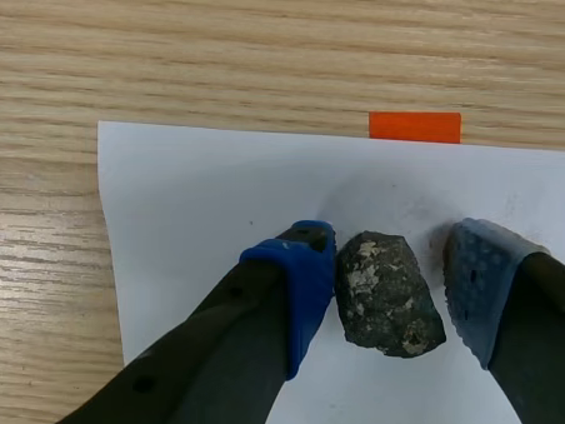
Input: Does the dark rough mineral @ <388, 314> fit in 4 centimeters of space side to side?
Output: Yep
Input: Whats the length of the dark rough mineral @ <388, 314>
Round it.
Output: 3 centimeters
